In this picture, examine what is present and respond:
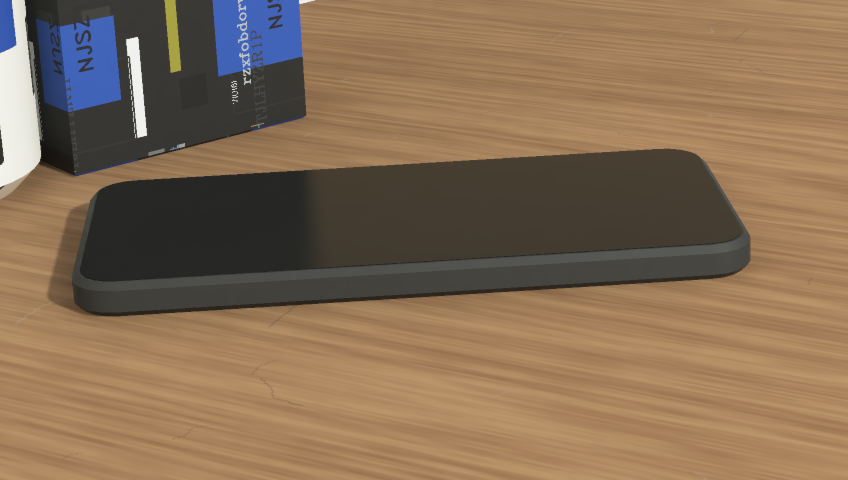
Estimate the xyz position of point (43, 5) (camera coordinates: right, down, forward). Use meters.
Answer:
(-0.097, -0.060, 0.561)

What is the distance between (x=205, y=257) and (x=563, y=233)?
0.263 feet

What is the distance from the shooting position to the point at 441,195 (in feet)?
1.71

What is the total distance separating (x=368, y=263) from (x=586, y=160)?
84 mm

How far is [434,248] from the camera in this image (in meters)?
0.49

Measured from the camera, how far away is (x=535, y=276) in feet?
1.57

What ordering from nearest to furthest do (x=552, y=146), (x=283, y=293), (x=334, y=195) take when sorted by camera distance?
(x=283, y=293) < (x=334, y=195) < (x=552, y=146)

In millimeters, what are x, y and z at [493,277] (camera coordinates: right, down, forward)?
(15, 8, 479)

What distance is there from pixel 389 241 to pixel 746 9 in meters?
0.25

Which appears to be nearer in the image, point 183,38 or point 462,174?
point 462,174

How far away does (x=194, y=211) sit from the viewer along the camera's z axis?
516 mm

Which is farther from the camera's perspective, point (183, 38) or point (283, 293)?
point (183, 38)

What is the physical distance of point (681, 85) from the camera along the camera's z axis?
2.058 feet

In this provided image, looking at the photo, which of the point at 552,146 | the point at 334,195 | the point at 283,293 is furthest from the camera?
the point at 552,146

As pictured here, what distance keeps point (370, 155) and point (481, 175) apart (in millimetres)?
54

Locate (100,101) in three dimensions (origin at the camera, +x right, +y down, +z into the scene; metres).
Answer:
(-0.084, -0.036, 0.570)

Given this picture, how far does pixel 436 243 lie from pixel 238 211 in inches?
2.12

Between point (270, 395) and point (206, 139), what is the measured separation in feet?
0.56

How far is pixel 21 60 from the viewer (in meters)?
0.55

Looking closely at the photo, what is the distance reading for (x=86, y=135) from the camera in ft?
1.87

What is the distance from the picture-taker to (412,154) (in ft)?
1.89

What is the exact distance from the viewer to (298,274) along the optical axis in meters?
0.48
